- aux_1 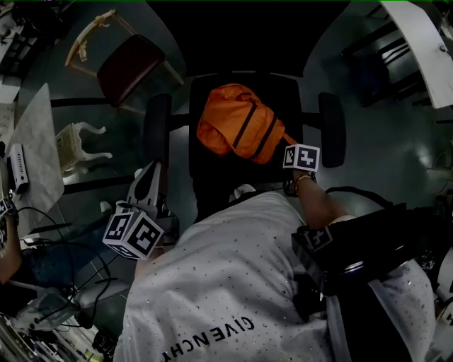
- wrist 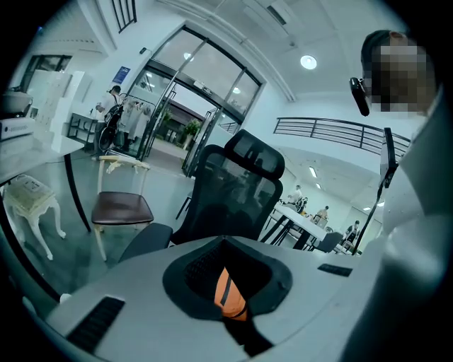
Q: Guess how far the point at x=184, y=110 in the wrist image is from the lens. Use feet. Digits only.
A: 10.1
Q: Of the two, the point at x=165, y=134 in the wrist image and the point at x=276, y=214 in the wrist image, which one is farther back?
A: point at x=165, y=134 in the wrist image
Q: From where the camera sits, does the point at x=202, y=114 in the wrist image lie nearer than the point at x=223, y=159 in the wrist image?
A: no
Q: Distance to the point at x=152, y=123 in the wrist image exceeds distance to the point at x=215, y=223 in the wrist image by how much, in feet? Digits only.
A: 6.0
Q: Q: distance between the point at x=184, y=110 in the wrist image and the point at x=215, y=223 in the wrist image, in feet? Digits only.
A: 12.7
